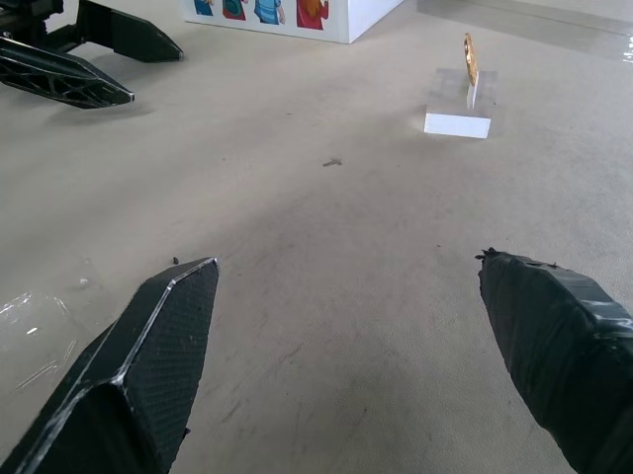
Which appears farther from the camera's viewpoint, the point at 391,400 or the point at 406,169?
the point at 406,169

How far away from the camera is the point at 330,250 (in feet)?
0.487

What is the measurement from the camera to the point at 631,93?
19.4 centimetres

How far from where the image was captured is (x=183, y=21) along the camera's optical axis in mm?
330

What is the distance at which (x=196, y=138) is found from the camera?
0.209 meters

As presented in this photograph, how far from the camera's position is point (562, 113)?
19.0 centimetres

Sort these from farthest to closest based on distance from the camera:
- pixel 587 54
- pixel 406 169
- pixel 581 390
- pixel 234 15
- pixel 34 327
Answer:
pixel 234 15
pixel 587 54
pixel 406 169
pixel 34 327
pixel 581 390

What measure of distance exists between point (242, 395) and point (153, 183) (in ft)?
0.382

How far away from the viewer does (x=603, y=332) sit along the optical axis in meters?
0.061

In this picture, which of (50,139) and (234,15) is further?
(234,15)

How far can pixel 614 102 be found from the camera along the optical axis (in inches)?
7.51

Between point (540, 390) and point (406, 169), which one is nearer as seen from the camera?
point (540, 390)

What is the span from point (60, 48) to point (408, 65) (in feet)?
0.760

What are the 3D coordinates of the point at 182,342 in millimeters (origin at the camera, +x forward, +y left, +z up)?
(78, 26, -20)

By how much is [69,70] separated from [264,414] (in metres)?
0.207

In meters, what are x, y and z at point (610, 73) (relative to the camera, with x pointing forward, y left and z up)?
(0.208, -0.162, 0.091)

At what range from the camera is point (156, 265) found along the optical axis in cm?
15.2

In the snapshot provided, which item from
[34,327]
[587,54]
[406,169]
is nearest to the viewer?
[34,327]

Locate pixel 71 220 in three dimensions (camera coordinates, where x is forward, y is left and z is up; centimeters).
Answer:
(17.5, 10.8, 0.9)

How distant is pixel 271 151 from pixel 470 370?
0.437 ft

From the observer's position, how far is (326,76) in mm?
240

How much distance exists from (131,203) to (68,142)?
0.079 meters

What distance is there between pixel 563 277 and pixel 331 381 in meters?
0.069
